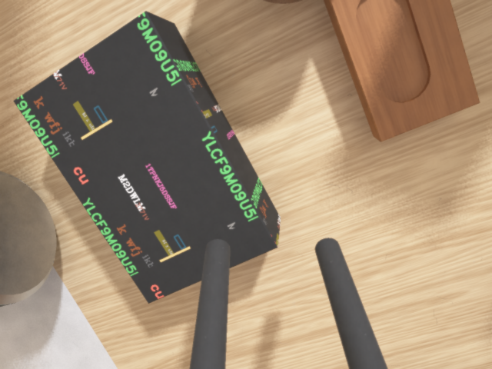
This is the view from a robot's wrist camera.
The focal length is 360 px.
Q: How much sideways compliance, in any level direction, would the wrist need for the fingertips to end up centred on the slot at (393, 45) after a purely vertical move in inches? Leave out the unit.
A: 3.8
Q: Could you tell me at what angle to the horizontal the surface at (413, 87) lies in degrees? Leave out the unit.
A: 0
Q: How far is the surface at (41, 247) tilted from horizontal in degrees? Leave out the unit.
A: 90
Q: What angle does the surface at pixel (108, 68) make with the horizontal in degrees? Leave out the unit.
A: 0
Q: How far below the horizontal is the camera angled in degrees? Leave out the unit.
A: 72
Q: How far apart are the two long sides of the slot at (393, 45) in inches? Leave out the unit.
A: 0.9
